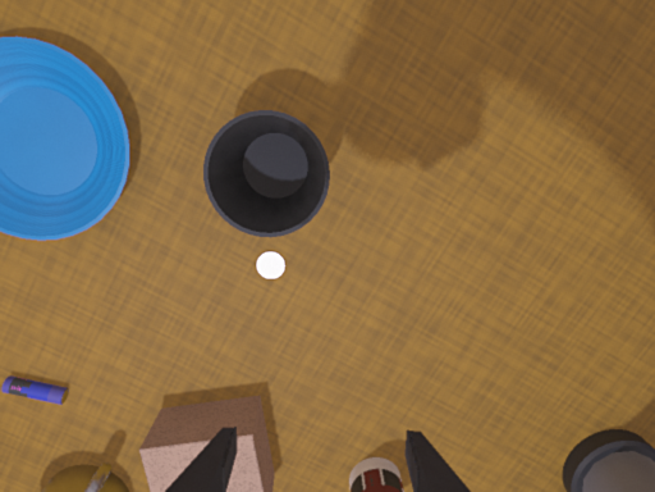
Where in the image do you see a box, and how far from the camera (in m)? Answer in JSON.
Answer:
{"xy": [195, 429], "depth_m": 0.394}

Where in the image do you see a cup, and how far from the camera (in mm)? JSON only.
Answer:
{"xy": [266, 173], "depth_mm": 380}

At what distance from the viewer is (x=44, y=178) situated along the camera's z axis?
37.6 centimetres

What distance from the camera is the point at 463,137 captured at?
0.38 meters

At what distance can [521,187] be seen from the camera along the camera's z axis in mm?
393

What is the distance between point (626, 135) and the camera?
38.4cm

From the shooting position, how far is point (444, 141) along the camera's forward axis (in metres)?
0.38

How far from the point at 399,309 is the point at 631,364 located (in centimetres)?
22.1

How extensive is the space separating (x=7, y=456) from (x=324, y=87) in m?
0.44

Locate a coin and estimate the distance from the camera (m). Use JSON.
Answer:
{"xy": [270, 264], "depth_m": 0.401}

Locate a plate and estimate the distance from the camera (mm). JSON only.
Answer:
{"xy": [56, 142], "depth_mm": 370}

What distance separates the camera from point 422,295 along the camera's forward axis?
0.41m

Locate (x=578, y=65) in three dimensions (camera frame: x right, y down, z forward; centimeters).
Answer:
(19.5, -13.9, 37.0)

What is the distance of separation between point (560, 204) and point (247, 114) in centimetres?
26.7

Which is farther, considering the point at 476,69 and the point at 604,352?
the point at 604,352

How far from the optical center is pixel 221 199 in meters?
0.32

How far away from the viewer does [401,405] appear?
1.442 ft

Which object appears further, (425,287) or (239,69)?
(425,287)

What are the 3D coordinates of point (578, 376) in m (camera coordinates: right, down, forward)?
(0.230, 0.119, 0.437)

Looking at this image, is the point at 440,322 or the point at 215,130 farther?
the point at 440,322

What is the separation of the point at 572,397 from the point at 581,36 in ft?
1.02

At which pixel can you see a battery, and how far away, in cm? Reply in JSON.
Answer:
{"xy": [35, 390], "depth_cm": 41.1}
